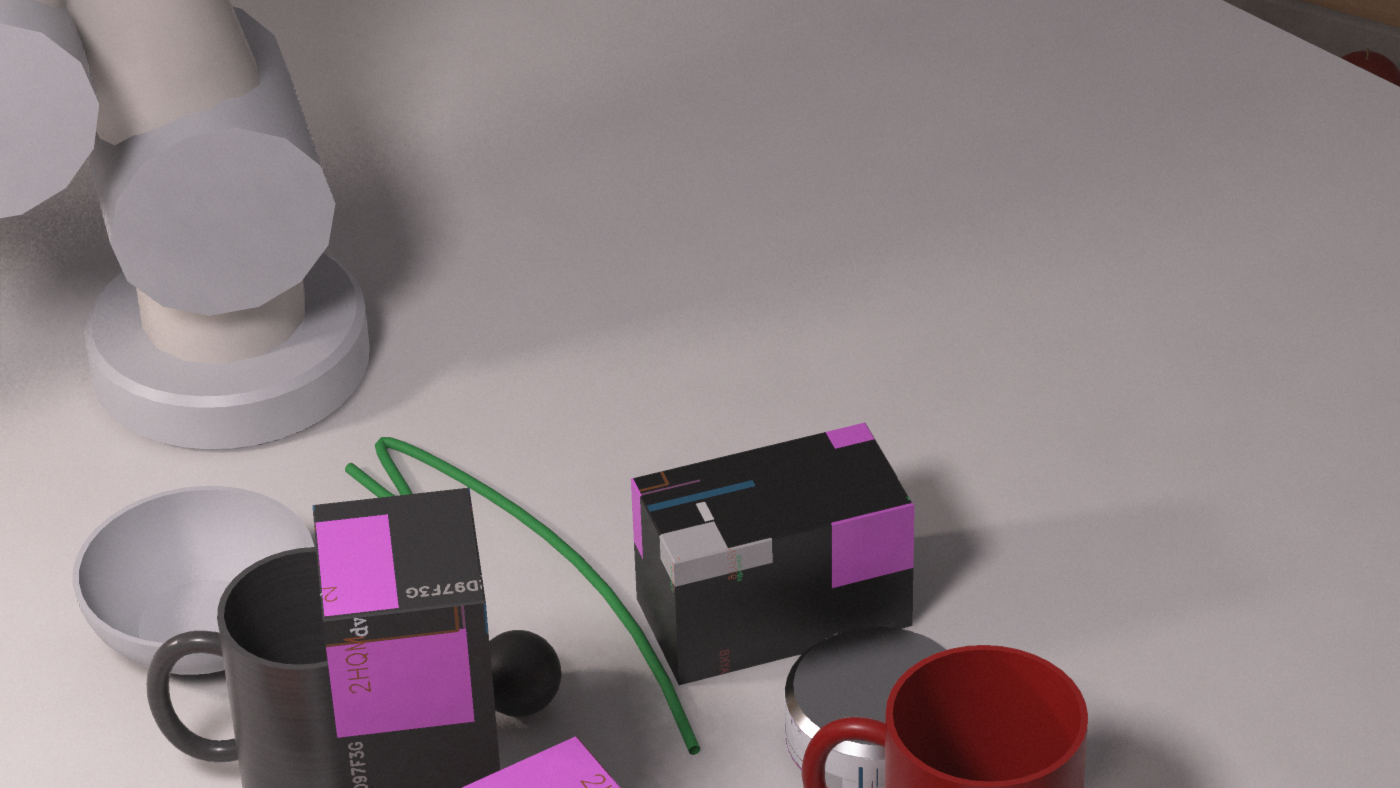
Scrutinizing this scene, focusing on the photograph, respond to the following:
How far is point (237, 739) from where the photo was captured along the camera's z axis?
1590mm

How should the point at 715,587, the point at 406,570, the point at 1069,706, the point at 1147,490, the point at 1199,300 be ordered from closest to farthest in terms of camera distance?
the point at 406,570 → the point at 1069,706 → the point at 715,587 → the point at 1147,490 → the point at 1199,300

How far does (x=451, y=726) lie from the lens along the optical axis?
4.773 ft

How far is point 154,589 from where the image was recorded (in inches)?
68.13

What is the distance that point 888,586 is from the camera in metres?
1.685

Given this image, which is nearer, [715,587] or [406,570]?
[406,570]

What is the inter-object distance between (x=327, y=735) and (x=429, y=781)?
3.91 inches

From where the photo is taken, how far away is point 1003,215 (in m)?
1.956

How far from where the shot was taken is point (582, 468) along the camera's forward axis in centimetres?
180.2

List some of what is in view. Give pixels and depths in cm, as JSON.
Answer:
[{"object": "box", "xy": [772, 551], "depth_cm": 164.6}, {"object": "ball", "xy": [523, 672], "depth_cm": 164.0}]

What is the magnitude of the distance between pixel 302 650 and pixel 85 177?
1.562 feet

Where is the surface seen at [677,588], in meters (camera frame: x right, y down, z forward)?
(-0.010, 0.088, 1.641)

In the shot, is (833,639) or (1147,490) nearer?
(833,639)

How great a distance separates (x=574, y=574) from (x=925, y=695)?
0.832ft

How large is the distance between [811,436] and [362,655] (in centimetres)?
34.0

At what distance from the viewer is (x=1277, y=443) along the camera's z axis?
180.3 centimetres

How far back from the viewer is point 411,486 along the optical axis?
5.888 feet

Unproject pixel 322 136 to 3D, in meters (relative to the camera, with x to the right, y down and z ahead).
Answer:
(-0.212, -0.145, 2.030)
